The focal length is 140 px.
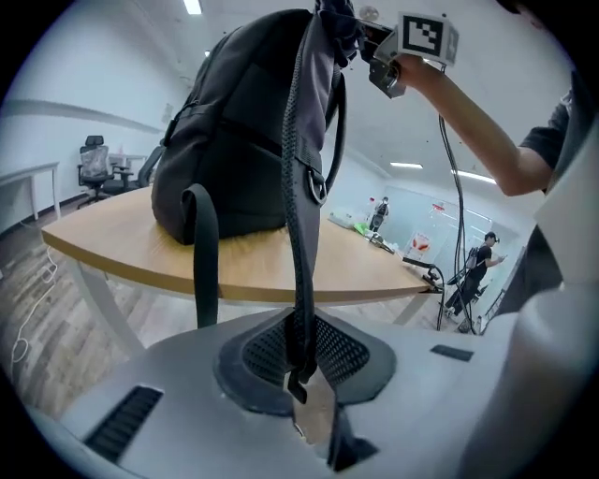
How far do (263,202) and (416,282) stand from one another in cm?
47.7

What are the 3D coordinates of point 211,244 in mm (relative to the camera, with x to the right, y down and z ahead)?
(-82, 5, 117)

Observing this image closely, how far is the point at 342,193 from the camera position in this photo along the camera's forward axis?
206.24 inches

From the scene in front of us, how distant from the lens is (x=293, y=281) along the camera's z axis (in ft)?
0.616

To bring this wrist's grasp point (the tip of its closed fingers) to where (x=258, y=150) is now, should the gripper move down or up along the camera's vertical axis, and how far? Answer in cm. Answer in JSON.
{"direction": "up", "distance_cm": 17.2}

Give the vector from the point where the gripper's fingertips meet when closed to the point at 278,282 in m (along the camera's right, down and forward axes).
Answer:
(-0.036, 0.001, 0.064)

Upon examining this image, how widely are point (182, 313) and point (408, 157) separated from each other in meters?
7.140

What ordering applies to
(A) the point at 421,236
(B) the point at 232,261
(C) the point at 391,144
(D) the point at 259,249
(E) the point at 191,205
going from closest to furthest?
(E) the point at 191,205
(B) the point at 232,261
(D) the point at 259,249
(A) the point at 421,236
(C) the point at 391,144

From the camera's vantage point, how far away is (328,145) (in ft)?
14.222

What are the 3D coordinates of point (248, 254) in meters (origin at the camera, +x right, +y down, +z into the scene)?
(-0.079, 0.023, 0.206)

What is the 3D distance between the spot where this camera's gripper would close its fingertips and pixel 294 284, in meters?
0.073

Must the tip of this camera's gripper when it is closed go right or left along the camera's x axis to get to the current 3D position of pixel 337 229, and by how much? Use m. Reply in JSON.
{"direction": "right", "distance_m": 0.158}

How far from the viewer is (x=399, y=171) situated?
503.8 cm

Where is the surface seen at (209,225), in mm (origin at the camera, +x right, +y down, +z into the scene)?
(-84, -12, 117)

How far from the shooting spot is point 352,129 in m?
4.175

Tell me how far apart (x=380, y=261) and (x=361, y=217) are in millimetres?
482

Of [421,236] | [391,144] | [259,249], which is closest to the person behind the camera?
[259,249]

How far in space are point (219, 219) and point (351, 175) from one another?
580.8cm

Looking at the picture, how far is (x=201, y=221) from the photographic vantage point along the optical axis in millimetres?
112

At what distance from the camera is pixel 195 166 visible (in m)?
0.133

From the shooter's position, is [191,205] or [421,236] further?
[421,236]

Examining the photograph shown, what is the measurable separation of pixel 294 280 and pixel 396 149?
635.0 cm

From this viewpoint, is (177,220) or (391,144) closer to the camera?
(177,220)

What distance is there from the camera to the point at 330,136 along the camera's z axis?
13.759 ft

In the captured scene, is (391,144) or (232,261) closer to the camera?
(232,261)

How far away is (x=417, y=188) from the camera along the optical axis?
14.228 ft

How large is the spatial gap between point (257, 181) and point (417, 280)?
1.723 ft
